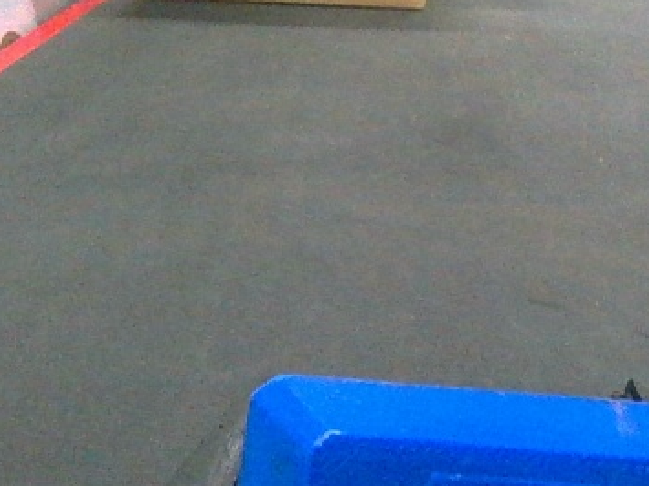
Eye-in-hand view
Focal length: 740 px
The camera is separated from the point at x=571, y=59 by 953 mm.
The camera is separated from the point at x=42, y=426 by 403 mm.
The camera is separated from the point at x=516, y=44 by 1000 mm.
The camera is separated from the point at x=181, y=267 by 532 mm.
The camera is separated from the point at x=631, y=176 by 649 mm.
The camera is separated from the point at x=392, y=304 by 488 mm.
